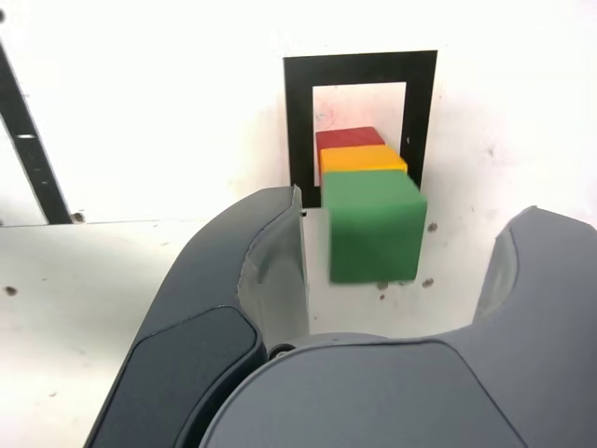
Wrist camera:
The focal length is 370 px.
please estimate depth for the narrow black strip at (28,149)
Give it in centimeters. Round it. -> 25
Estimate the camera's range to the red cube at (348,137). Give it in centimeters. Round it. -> 23
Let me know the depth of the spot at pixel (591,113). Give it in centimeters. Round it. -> 25
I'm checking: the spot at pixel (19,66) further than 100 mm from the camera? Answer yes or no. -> yes
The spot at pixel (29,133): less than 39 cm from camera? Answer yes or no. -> yes
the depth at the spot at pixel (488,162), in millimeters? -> 264
